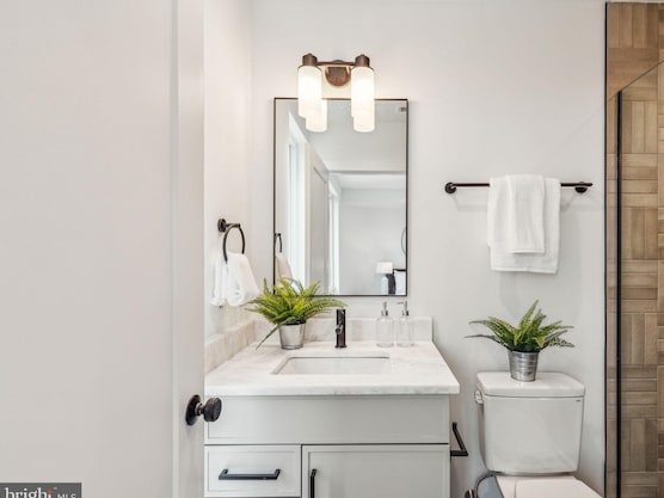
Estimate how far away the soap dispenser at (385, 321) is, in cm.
174.9
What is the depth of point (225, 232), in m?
1.495
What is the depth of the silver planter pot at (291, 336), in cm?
165.1
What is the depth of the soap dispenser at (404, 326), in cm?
176.4
